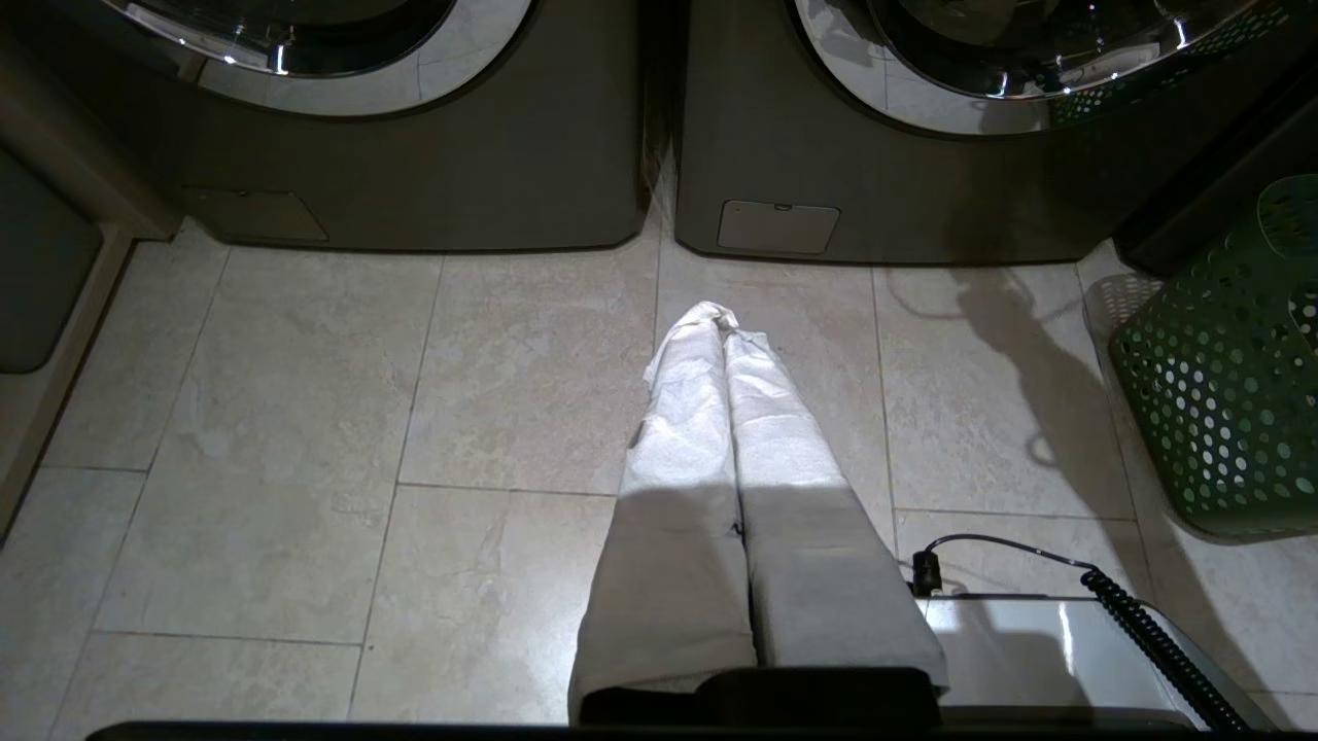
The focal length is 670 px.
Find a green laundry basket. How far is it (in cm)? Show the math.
Pixel: (1215, 351)
Edge pixels: (1214, 245), (1214, 533)
Apparent span = 533 - 245 = 288 px
True span ≈ 36.8 cm
Distance = focal length * true span / apparent span = 670 * 36.8 / 288 = 85.6 cm
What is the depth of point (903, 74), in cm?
70.6
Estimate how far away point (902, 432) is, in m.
0.96
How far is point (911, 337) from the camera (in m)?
1.02
